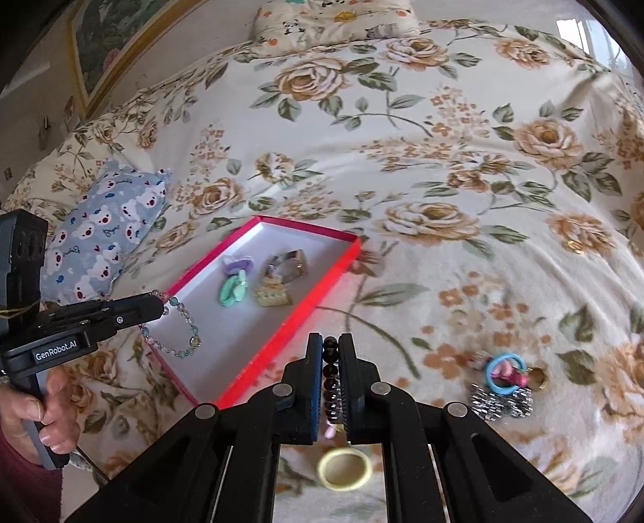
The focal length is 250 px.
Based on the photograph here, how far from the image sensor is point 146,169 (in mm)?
702

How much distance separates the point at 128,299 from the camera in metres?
0.148

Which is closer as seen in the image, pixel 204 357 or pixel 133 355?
pixel 204 357

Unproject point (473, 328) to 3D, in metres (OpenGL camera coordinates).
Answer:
(0.148, -0.063, -0.207)

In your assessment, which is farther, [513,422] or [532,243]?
[532,243]

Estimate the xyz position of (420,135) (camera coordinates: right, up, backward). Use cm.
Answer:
(21.5, 28.0, -47.5)

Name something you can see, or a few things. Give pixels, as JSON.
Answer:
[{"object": "yellow ring", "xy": [345, 469]}, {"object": "gold ring", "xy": [537, 377]}, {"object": "dark bead bracelet", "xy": [331, 375]}, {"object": "blue bear-print pillow", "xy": [101, 232]}, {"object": "silver chain bracelet", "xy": [502, 399]}, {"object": "box", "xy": [281, 326]}]

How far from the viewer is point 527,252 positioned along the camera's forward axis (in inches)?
9.65

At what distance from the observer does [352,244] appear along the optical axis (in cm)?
32.6

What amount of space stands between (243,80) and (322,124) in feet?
0.831

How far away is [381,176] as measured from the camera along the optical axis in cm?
48.7

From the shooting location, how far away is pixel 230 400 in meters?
0.202

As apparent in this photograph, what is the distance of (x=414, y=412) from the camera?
0.062 metres

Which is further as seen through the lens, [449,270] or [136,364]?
[136,364]

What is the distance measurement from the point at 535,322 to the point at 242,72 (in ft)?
2.515

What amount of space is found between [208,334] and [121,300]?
16.3cm

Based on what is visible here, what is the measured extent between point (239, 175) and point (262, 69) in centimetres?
29.5

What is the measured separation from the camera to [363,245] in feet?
1.162
